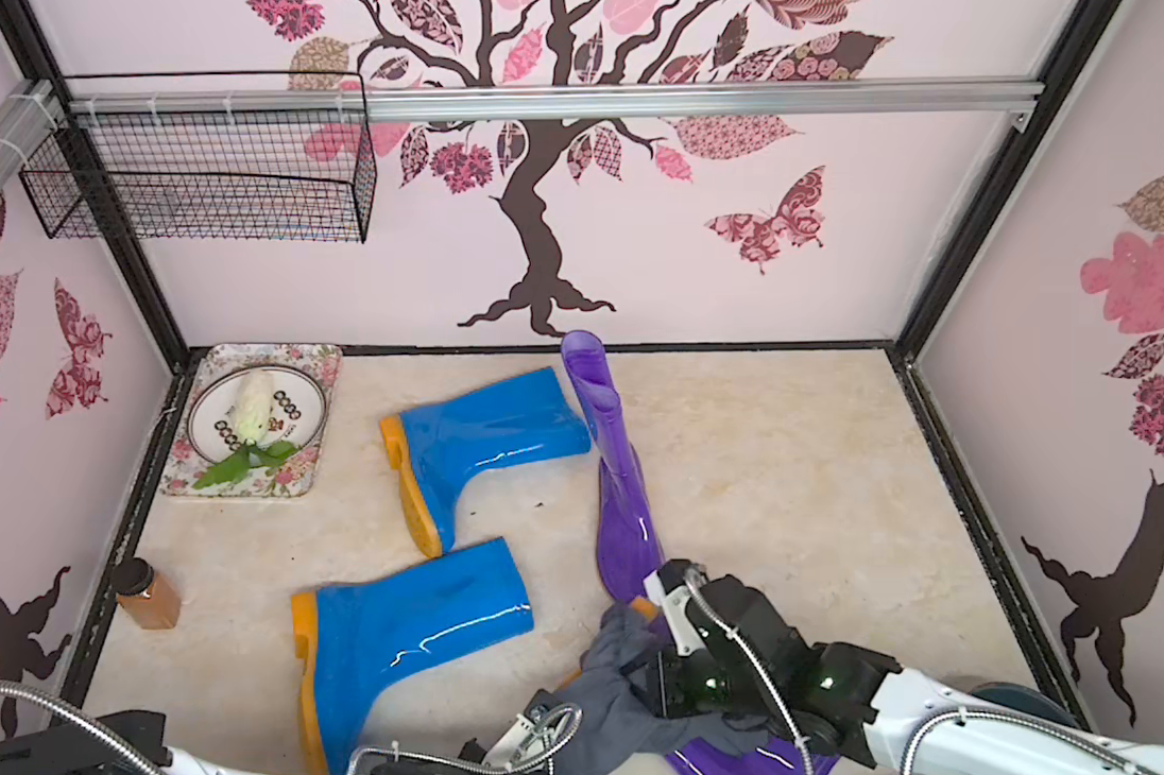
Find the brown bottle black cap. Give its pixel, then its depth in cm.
(150, 599), 87.6 cm
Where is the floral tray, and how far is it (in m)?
(190, 465), 1.086 m
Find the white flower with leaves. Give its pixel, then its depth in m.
(253, 396), 1.108 m
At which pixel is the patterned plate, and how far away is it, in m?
(297, 409), 1.145 m
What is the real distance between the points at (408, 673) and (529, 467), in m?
0.328
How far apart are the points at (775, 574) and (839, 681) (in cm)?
39.2
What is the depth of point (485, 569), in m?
0.961
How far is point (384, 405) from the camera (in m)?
1.160
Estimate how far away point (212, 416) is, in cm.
112.5
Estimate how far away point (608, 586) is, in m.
0.953
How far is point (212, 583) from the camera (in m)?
0.977
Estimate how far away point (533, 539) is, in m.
1.012
